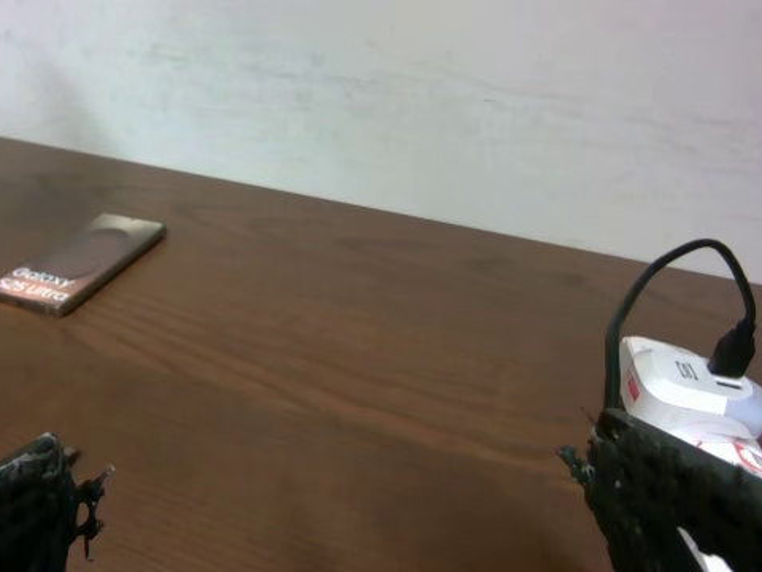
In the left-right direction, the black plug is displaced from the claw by 24.1 centimetres to the right.
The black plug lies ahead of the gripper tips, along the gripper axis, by 18.0 centimetres.
